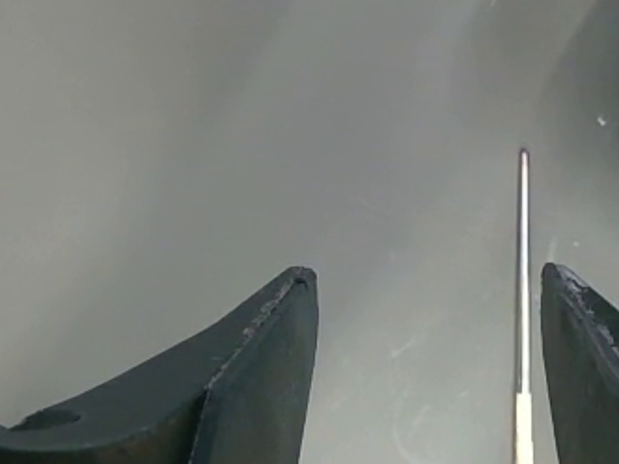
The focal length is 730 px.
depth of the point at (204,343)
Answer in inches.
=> Estimated at 4.2 in.
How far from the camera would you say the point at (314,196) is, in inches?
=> Looks like 11.3 in.
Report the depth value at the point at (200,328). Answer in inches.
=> I'd say 11.6 in.
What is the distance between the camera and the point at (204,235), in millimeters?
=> Roughly 287 mm.
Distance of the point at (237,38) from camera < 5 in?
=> No
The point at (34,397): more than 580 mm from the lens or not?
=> No
